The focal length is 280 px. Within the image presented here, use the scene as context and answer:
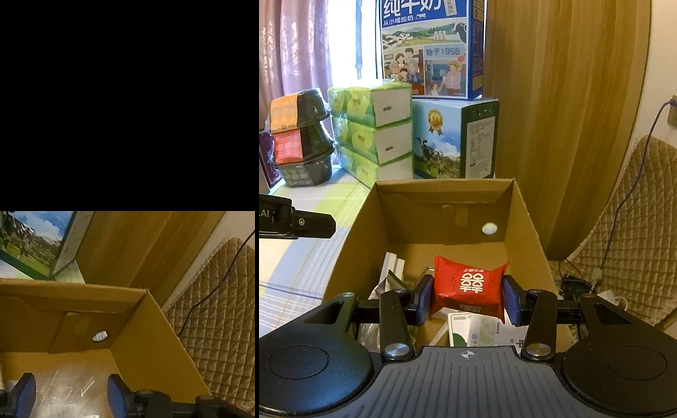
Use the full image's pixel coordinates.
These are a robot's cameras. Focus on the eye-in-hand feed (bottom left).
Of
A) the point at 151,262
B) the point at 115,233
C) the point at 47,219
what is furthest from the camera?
the point at 151,262

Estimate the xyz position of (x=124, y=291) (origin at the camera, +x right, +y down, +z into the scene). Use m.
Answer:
(-0.003, -0.030, 0.361)

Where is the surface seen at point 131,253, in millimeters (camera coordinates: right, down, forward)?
(13, -171, 780)

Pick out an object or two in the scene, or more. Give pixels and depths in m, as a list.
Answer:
- box (158, 343): 0.367 m
- quilted beige cushion (248, 316): 0.694 m

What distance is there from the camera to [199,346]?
79.8 centimetres

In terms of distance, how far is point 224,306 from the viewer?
2.464ft

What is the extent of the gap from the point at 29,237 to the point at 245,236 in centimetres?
62.1

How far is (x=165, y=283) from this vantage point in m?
0.954

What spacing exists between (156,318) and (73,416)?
0.547ft

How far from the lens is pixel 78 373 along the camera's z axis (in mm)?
395

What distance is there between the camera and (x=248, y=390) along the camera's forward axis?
25.90 inches

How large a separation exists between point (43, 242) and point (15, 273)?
85 mm

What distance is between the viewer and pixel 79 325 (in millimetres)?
371

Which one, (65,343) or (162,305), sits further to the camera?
(162,305)

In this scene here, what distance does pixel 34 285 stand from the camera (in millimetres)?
288

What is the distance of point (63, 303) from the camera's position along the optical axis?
0.327 meters

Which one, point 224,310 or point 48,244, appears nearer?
point 48,244

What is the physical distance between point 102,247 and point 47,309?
0.426m
